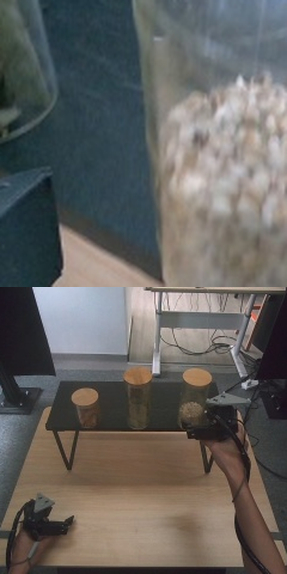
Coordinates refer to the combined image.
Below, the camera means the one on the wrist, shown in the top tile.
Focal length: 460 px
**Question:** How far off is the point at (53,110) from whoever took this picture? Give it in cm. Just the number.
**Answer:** 20.9

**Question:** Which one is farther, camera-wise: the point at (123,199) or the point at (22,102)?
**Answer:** point at (22,102)

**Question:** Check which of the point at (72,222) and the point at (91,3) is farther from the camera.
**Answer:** point at (91,3)

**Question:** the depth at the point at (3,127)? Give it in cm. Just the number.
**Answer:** 19.4

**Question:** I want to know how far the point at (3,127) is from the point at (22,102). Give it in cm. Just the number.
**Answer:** 1.2

